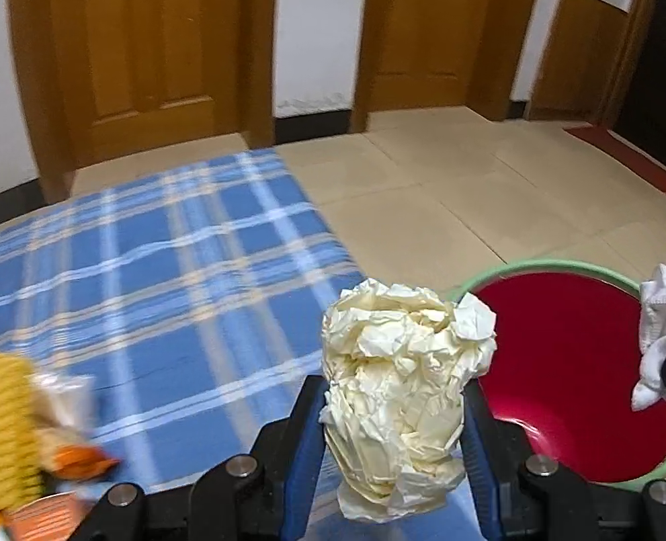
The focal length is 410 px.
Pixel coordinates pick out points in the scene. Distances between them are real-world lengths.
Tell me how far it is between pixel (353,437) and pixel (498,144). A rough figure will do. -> Somewhere around 2025 millimetres.
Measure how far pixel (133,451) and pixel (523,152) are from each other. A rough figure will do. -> Roughly 2003 millimetres.
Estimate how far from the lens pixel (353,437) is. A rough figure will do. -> 90 millimetres, roughly.
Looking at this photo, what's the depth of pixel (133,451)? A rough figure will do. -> Looks like 198 millimetres.
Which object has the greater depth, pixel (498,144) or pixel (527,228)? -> Looks like pixel (498,144).
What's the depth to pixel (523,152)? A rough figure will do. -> Maybe 1786 millimetres.
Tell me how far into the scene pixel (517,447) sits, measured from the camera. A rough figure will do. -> Somewhere near 75 millimetres.
